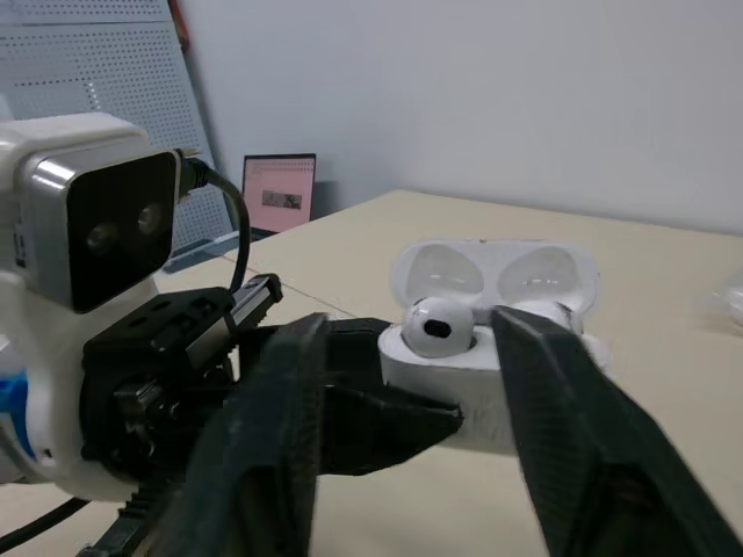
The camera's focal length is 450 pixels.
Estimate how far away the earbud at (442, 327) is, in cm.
11.4
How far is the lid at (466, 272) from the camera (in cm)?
11.8
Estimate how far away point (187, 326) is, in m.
0.138
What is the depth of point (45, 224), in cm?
10.7
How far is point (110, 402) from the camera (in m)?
0.126
